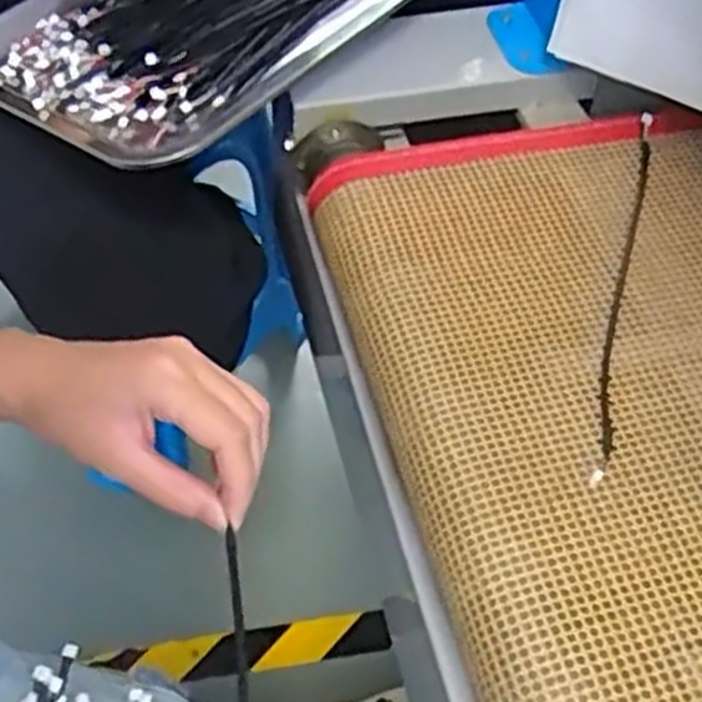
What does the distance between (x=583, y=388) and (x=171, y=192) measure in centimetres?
32.0

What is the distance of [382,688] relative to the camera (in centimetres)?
97.4

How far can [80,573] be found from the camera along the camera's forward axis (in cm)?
113.1

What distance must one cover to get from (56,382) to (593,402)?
26.8cm

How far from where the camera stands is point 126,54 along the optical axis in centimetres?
65.1

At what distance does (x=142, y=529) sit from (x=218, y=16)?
25.99 inches

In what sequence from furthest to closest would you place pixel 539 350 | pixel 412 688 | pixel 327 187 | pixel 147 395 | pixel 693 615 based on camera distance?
pixel 412 688
pixel 327 187
pixel 539 350
pixel 693 615
pixel 147 395

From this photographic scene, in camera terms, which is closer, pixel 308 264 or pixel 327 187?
pixel 327 187

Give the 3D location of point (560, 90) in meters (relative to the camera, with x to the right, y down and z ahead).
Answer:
(0.145, -0.181, 0.662)

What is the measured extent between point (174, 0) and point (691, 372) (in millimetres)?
435

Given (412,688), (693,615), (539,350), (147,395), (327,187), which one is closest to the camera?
(147,395)

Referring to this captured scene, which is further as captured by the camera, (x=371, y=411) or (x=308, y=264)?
(x=308, y=264)

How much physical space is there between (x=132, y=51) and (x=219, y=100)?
0.300 ft

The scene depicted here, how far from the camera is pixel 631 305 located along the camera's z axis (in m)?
0.546

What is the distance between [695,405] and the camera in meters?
0.508

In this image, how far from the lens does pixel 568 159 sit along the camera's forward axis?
0.611 m

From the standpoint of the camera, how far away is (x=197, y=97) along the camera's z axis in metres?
0.612

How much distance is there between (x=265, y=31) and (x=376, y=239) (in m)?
0.189

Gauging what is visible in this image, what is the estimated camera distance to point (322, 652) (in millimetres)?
1029

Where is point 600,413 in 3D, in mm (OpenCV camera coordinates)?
(128, 32, 495)

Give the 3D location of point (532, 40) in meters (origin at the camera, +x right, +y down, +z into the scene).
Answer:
(0.127, -0.218, 0.668)

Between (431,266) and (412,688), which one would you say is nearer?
(431,266)

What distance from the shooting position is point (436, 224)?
0.576 m
